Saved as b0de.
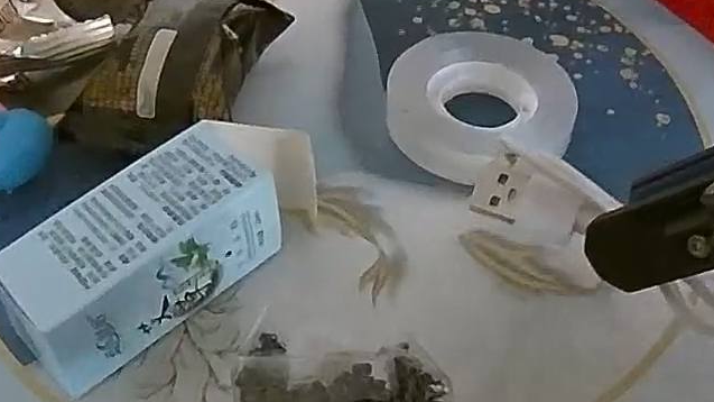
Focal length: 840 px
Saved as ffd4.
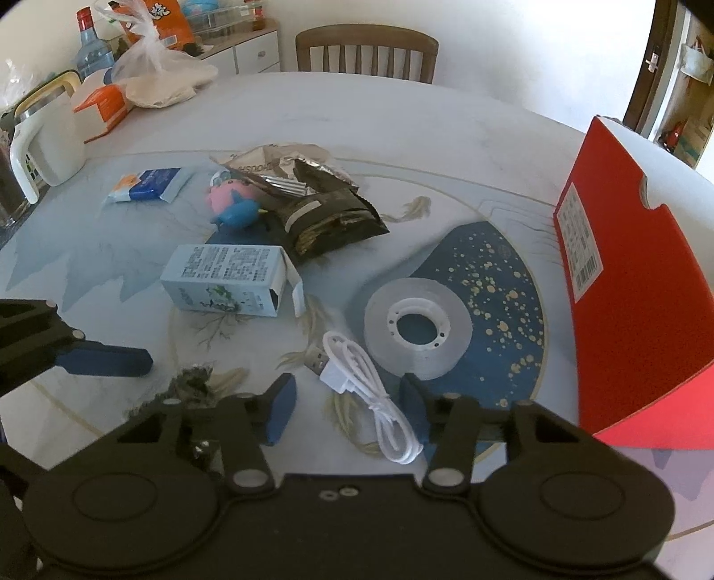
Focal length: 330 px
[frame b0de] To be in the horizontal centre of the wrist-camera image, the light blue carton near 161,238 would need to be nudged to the right.
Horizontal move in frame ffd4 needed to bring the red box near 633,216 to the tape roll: left.
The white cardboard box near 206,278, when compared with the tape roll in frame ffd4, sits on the left.
